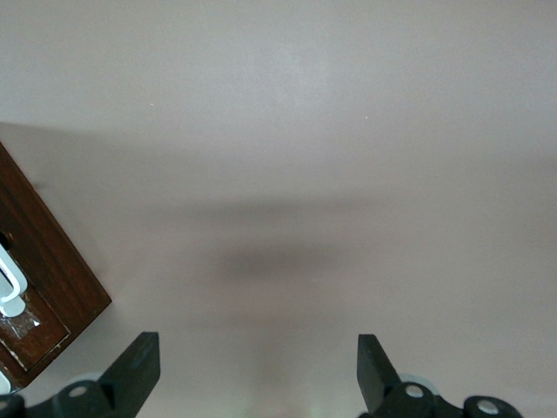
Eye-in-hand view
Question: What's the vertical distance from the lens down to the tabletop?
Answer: Approx. 55.2 centimetres

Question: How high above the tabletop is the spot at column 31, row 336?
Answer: Approx. 16.3 centimetres

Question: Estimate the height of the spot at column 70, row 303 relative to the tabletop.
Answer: Approx. 8.5 centimetres

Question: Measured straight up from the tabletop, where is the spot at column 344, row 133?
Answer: Approx. 0.0 centimetres

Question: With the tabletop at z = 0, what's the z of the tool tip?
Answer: Approx. 40.9 centimetres

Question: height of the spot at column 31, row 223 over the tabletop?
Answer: Approx. 5.5 centimetres

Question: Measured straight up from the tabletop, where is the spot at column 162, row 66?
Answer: Approx. 0.0 centimetres

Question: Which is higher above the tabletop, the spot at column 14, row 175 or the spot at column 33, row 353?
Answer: The spot at column 33, row 353

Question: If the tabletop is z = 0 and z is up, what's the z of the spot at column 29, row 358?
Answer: Approx. 18.0 centimetres

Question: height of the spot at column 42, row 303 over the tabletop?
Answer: Approx. 12.4 centimetres

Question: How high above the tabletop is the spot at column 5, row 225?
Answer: Approx. 9.8 centimetres

